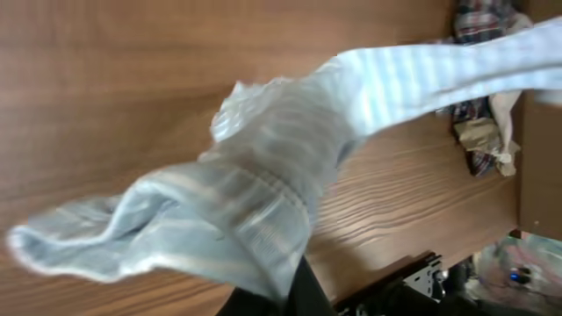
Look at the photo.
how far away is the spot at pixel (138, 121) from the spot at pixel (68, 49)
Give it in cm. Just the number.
8.9
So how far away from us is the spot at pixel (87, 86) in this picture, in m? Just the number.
0.279
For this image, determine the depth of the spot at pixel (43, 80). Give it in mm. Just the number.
262
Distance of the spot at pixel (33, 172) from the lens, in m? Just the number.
0.265
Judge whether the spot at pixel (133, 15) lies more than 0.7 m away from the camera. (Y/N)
N.
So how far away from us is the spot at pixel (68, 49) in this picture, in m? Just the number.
0.270
